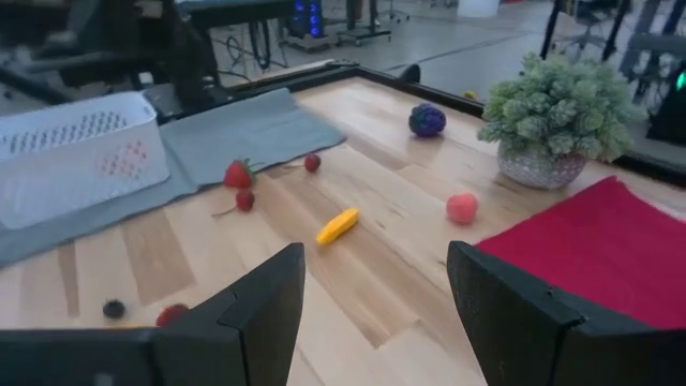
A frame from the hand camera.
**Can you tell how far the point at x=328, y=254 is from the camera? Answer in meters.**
Approximately 0.332m

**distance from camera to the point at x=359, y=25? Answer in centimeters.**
Approximately 507.2cm

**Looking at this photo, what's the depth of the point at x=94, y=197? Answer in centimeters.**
Approximately 40.3cm

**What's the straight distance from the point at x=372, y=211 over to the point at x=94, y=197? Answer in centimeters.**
Approximately 32.5cm

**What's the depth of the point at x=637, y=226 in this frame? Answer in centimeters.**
Approximately 33.6cm

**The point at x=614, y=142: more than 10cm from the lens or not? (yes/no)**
Yes

